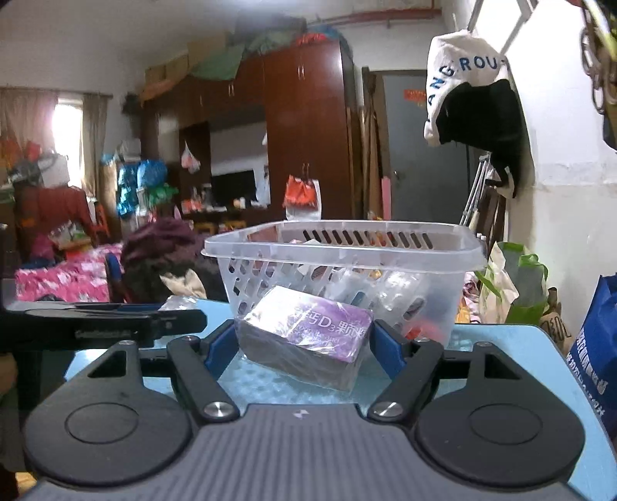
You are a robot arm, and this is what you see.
The photo places point (389, 187) at a depth of 260 cm.
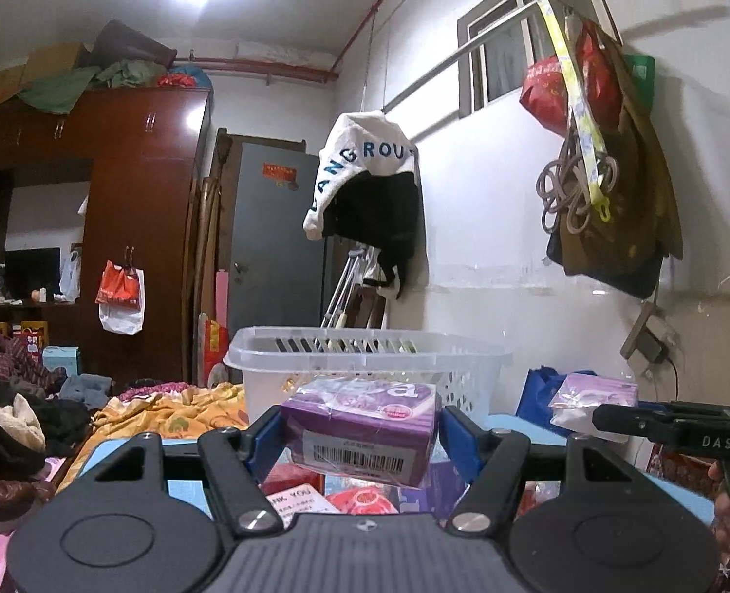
The photo places point (437, 38) at a depth of 144 cm.
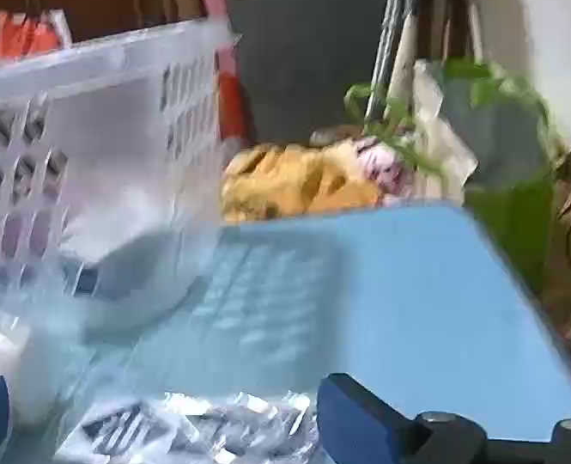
The photo places point (117, 5) at a depth of 233 cm.
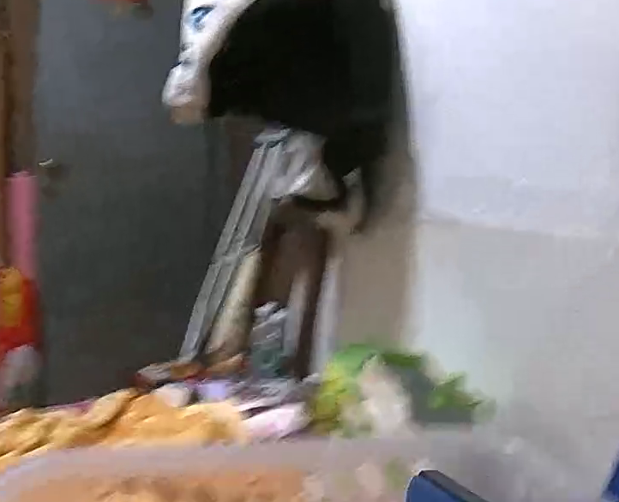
The photo places point (516, 499) at a depth of 32 cm.
